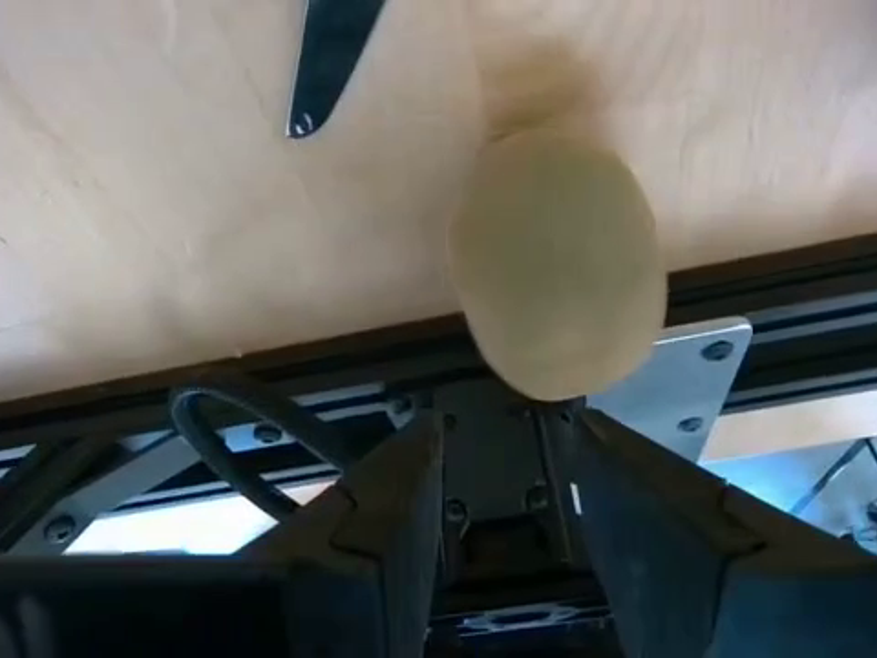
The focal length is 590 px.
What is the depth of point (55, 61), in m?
0.110
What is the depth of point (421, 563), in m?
0.079
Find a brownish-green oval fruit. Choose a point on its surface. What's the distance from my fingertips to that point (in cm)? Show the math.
Where the fingertips would meet: pixel (508, 435), depth ≈ 10.9 cm
Brownish-green oval fruit: pixel (558, 273), depth ≈ 11.6 cm
Ahead = object depth - fingertip depth = 11.6 - 10.9 = 0.7 cm
Right of the fingertips ≈ 1.0 cm
Down from the fingertips ≈ -3.1 cm
Total distance = sqrt(ahead^2 + right^2 + down^2) = sqrt(0.7^2 + 1.0^2 + (-3.1)^2) = 3.3 cm
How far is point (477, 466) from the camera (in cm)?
17.9
